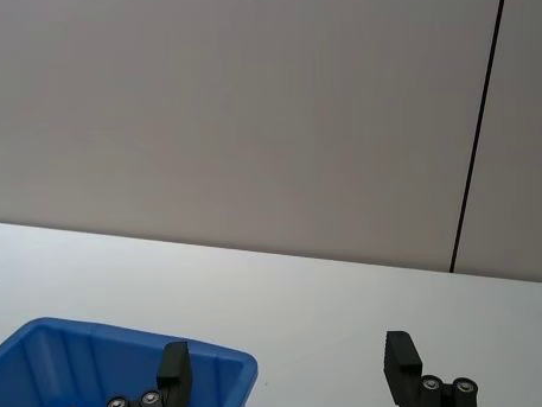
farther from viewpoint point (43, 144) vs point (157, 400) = point (43, 144)
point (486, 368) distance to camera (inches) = 15.5
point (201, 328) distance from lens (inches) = 17.6
